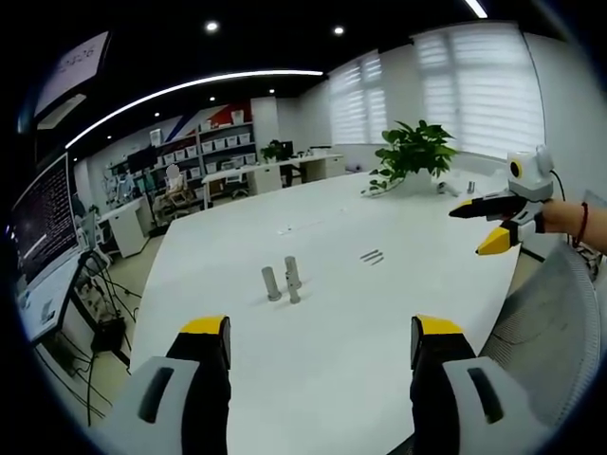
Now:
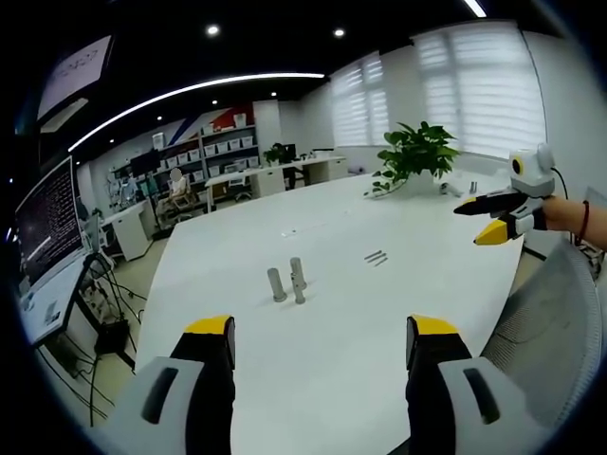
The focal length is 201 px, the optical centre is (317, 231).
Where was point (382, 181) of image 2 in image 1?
[379, 179]
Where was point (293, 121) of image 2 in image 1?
[291, 119]
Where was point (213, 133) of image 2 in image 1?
[211, 129]
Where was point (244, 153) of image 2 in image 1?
[241, 150]
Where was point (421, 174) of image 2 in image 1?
[419, 173]
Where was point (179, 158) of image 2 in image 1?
[176, 155]
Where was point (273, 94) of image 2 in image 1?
[271, 91]
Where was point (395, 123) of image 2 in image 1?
[393, 122]
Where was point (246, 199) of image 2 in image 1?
[242, 196]
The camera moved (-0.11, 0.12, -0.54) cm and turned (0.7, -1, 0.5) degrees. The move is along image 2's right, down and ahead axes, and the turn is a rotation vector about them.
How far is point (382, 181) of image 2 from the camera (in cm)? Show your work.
In image 1: (379, 179)
Lens distortion: small
With the camera's turn undone = (379, 179) rotated by (-0.7, 1, -0.5) degrees = (382, 181)
Shift in x = 382 - 382 = 0 px, too small to triangulate
Estimated depth: about 88.1 cm
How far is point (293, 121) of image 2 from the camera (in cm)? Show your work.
In image 1: (291, 119)
Lens distortion: too large to triangulate
Estimated depth: about 517.7 cm
